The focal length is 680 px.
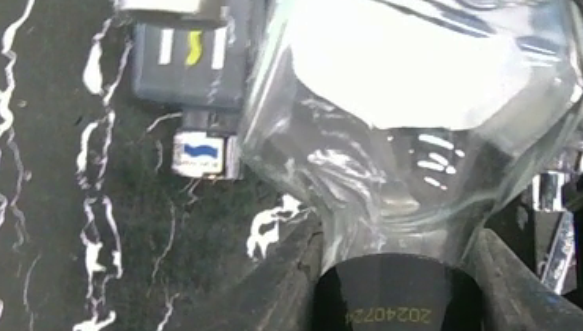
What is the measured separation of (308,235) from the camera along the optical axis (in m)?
0.133

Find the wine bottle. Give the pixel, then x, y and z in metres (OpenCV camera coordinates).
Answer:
(415, 26), at (0.026, -0.029, 0.142)

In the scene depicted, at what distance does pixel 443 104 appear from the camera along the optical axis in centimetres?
13.6

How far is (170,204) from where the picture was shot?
0.391m

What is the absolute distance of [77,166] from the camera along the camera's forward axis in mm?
388

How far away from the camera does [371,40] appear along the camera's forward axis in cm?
14.1

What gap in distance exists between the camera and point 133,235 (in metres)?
0.391

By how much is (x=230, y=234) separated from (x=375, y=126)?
26.6cm

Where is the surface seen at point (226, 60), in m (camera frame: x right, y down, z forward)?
(-0.028, -0.046, 0.310)

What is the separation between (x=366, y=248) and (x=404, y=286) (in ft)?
0.041

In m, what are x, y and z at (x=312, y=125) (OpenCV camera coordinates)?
(0.005, -0.008, 0.140)

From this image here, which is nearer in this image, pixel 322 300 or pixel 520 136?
pixel 322 300

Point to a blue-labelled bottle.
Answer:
[178, 10]

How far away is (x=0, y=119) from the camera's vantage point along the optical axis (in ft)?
1.265

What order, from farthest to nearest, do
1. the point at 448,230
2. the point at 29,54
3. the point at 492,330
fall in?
the point at 29,54, the point at 448,230, the point at 492,330

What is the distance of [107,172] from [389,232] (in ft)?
0.947

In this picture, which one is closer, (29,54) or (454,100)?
(454,100)

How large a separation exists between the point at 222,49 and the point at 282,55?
16.8cm

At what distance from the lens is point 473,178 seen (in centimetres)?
13.4
